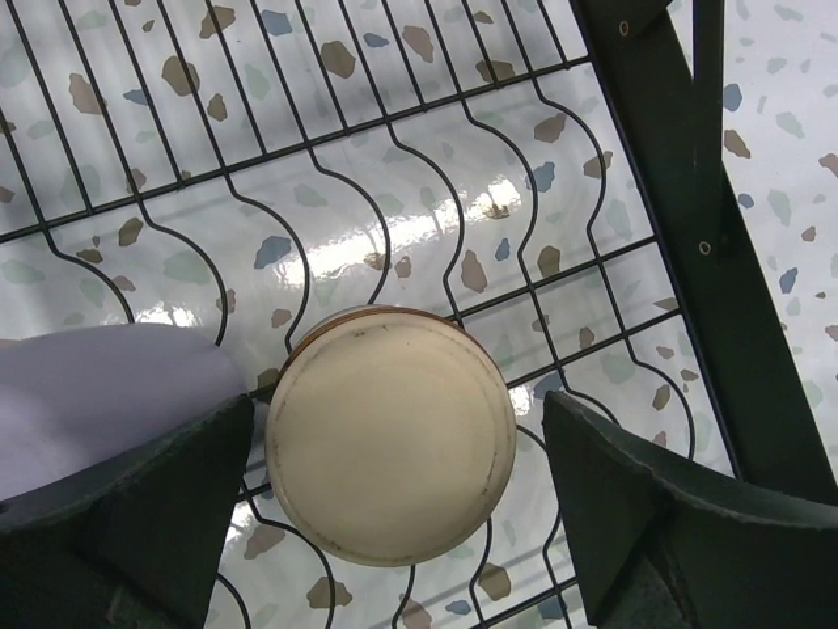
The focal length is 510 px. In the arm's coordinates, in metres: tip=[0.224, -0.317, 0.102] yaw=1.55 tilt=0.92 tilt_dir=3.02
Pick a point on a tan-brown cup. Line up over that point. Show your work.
Tan-brown cup: at (390, 452)
Going straight down, the gripper lands at: (399, 402)
Gap right in the image ≈ -0.005 m
Gap up in the image ≈ -0.010 m
Image right, in the arm's axes = (cos(yaw), sin(yaw)) = (cos(1.55), sin(1.55)) = (0.021, 1.000)
Image up, in the arm's axes = (-sin(yaw), cos(yaw)) = (-1.000, 0.021)
Move = gap right · image right + gap up · image up = -0.005 · (0.021, 1.000) + (-0.010) · (-1.000, 0.021) = (0.010, -0.005) m
New position = tip + move = (0.224, -0.317) + (0.010, -0.005) = (0.234, -0.322) m
Length of the move = √(0.010² + (-0.005)²) = 0.011 m
Lined up before moving (within 0.02 m)? 0.011 < 0.02, so yes
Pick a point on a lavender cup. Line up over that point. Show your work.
Lavender cup: at (105, 393)
Going straight down, the gripper lands at: (399, 402)
Gap right in the image ≈ -0.068 m
Gap up in the image ≈ 0.005 m
Image right, in the arm's axes = (cos(yaw), sin(yaw)) = (cos(1.55), sin(1.55)) = (0.021, 1.000)
Image up, in the arm's axes = (-sin(yaw), cos(yaw)) = (-1.000, 0.021)
Move = gap right · image right + gap up · image up = -0.068 · (0.021, 1.000) + 0.005 · (-1.000, 0.021) = (-0.006, -0.068) m
New position = tip + move = (0.224, -0.317) + (-0.006, -0.068) = (0.218, -0.385) m
Length of the move = √((-0.006)² + (-0.068)²) = 0.068 m
Lined up before moving (within 0.02 m)? 0.068 ≥ 0.02, so no
